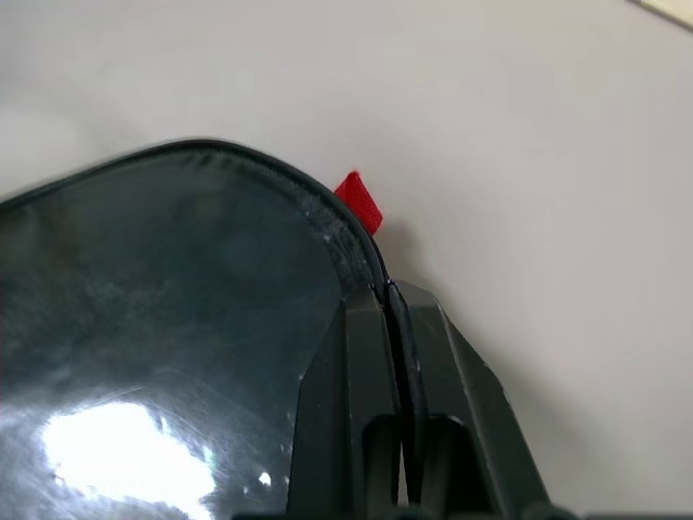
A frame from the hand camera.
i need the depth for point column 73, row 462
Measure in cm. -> 10.4
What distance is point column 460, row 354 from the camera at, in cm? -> 7.2
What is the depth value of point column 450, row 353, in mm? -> 70
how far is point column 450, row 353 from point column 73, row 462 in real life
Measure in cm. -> 9.8
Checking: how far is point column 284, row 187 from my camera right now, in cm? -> 13.0
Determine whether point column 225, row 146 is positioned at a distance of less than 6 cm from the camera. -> no
